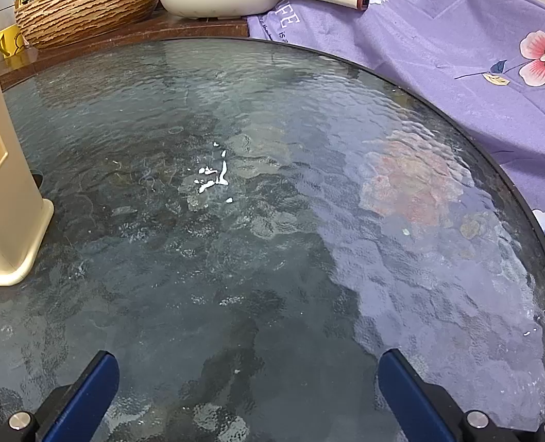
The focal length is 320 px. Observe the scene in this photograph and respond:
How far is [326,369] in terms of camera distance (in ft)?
0.371

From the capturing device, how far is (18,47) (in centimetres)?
65.2

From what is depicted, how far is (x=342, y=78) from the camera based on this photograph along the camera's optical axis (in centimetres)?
32.9

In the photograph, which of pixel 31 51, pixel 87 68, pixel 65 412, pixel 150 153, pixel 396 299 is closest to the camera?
pixel 65 412

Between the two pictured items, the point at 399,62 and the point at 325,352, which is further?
the point at 399,62

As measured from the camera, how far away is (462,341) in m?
0.123

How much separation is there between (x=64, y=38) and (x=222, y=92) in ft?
1.806

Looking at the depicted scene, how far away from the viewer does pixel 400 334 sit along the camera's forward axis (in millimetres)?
125

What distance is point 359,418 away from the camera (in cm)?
9.9

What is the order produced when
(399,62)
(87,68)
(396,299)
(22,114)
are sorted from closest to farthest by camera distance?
(396,299) < (22,114) < (87,68) < (399,62)

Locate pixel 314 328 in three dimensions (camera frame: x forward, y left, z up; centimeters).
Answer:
(12.5, -1.8, -4.4)

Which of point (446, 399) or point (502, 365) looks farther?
point (502, 365)

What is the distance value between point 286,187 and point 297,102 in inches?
4.84

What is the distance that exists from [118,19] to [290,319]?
74.6 cm

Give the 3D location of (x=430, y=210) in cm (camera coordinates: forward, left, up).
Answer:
(18.3, -10.0, 0.9)

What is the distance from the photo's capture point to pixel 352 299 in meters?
0.136

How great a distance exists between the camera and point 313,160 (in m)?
0.207

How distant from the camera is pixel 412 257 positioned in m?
0.156

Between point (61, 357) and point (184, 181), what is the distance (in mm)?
121

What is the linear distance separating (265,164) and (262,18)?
20.78 inches

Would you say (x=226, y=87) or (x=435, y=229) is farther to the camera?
(x=226, y=87)

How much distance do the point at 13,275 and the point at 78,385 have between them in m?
0.099

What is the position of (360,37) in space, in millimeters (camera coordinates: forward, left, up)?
(491, -163, 338)
